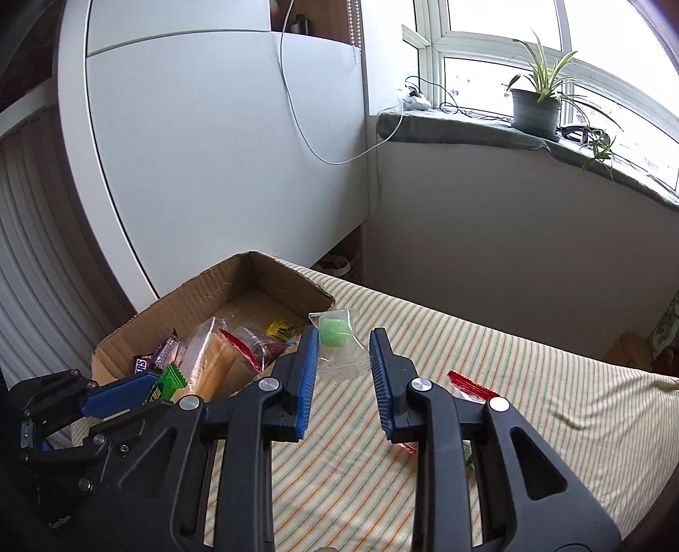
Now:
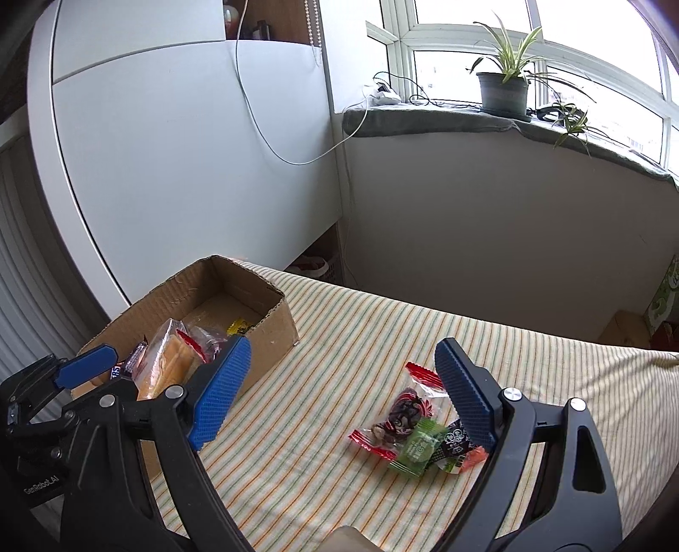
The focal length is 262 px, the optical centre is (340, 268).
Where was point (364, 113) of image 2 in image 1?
[399, 118]
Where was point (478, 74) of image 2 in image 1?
[512, 91]
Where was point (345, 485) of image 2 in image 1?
[386, 485]
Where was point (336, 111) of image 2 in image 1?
[371, 112]
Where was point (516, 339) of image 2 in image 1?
[540, 354]
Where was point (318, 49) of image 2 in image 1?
[358, 49]
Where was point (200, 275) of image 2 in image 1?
[236, 270]
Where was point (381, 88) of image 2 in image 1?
[412, 93]
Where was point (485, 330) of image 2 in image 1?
[513, 344]
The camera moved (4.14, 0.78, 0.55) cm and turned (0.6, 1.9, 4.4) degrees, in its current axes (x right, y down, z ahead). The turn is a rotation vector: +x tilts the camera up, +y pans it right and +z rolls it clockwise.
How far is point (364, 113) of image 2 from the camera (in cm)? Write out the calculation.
Same point in image 1: (399, 118)
Lens distortion: too large to triangulate
Depth by eye ~ 58.0 cm
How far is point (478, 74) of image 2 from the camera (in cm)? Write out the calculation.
Same point in image 1: (512, 91)
Lens distortion: too large to triangulate
Depth by eye ~ 46.1 cm
